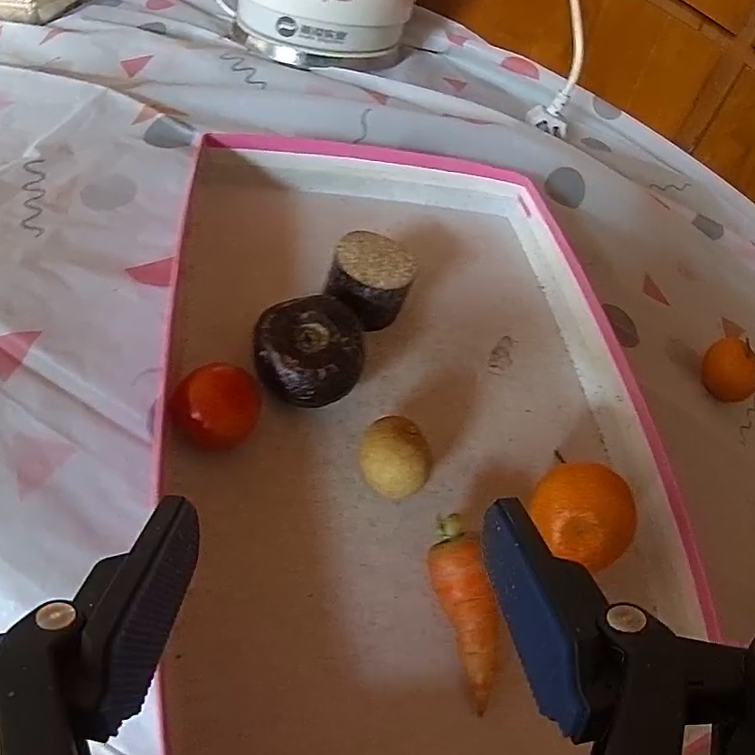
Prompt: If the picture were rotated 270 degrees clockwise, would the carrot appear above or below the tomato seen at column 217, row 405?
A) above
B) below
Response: A)

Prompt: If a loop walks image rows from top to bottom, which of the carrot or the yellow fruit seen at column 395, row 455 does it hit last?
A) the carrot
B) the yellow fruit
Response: A)

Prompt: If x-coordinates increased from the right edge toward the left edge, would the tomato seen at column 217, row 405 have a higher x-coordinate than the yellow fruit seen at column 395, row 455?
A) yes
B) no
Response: A)

